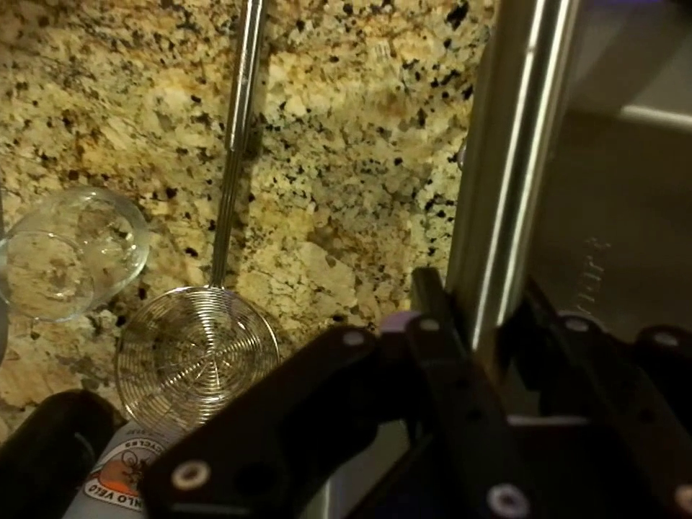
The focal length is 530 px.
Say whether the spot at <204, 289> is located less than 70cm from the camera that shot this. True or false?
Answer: true
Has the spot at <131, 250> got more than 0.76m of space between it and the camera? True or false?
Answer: false
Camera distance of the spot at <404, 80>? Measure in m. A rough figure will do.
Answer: 0.41m
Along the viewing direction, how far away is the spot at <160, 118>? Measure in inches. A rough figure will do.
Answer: 17in
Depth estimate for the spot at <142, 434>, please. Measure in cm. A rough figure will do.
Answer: 51cm
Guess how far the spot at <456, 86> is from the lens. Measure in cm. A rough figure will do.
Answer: 41cm
